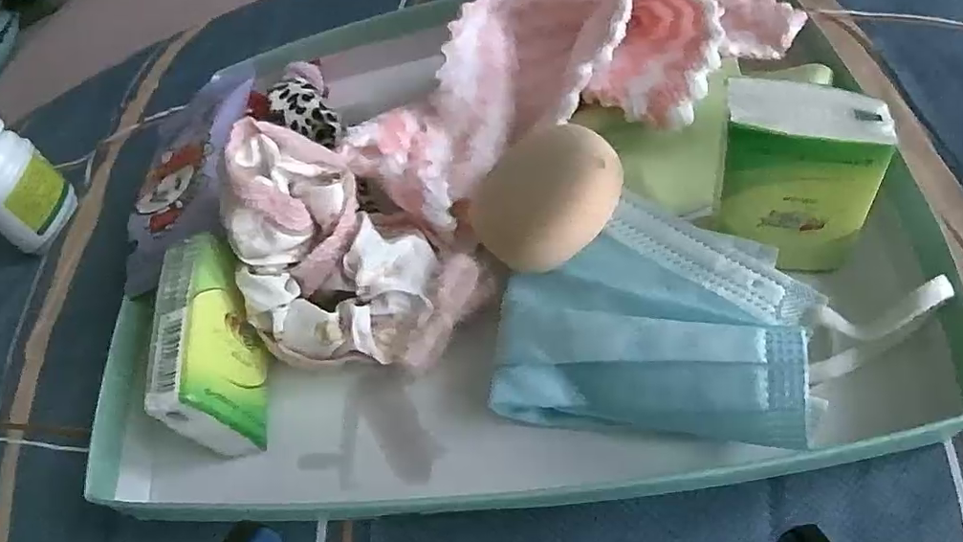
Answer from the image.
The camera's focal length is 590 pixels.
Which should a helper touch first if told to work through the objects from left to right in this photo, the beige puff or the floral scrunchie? The floral scrunchie.
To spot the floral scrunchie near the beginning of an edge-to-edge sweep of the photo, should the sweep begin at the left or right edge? Left.
